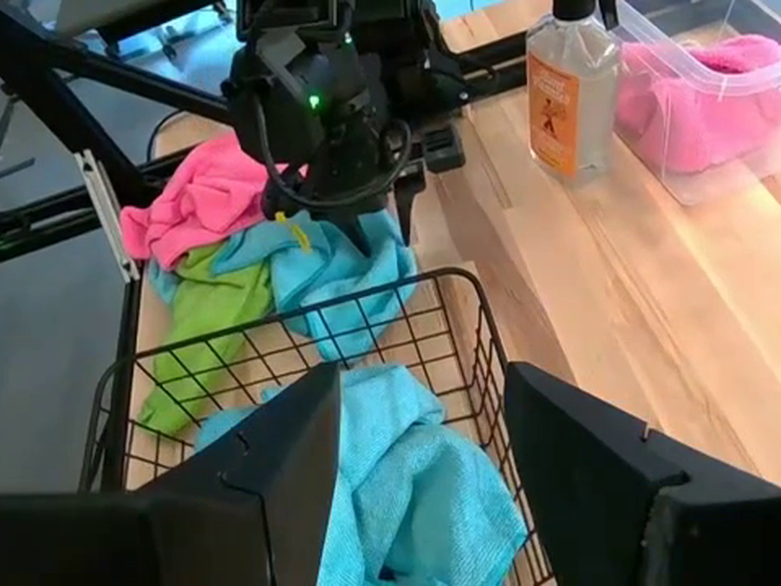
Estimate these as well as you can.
With respect to the fingertips, the lime green towel near (x=217, y=301) shows up on the left side of the frame.
Which way the light blue towel near (x=326, y=274) moves to reach the spray bottle, left or right in the image: right.
The way the spray bottle must go, vertically in the frame, to land at the light blue towel near (x=326, y=274) is down.
